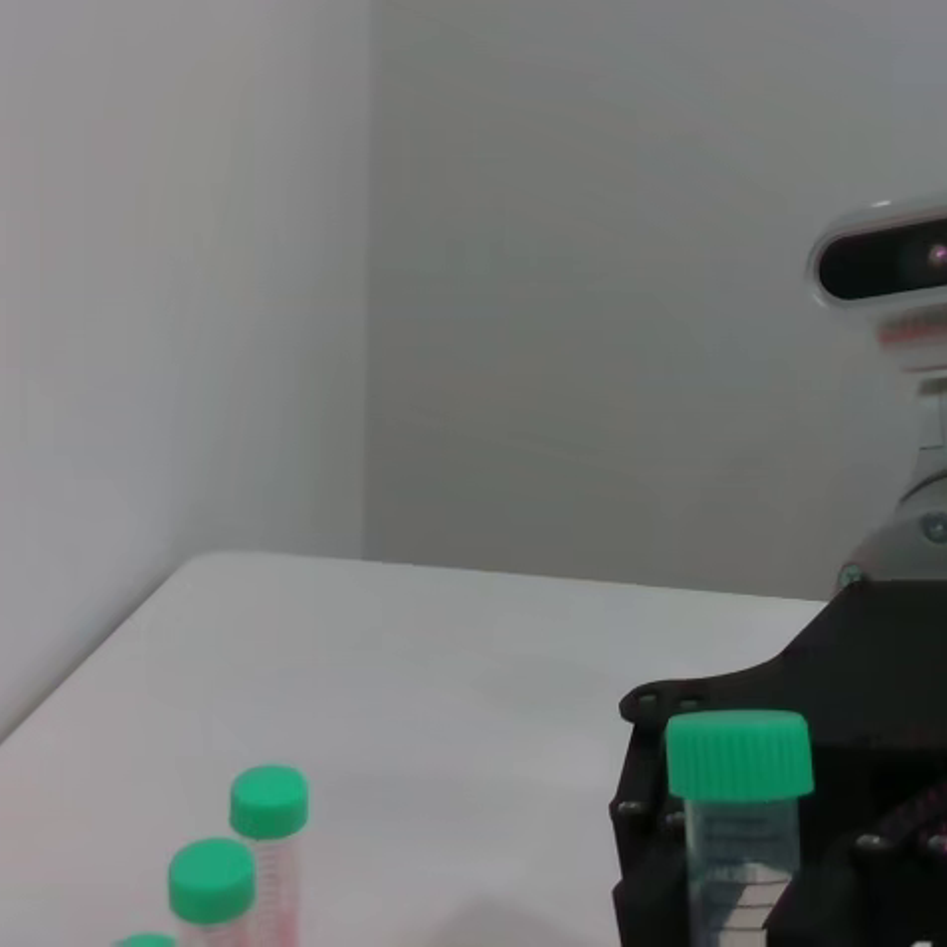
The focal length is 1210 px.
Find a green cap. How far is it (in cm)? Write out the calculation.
Location: (267, 796)
Edge pixels: (231, 802), (307, 802)
Size in pixels = 307 - 231 = 76 px
Physical size ≈ 2.1 cm
Depth = focal length × physical size / size in pixels = 1210 × 2.1 / 76 = 33.4 cm
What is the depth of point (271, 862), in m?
0.352
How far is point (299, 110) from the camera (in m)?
0.908
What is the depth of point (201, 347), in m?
0.795
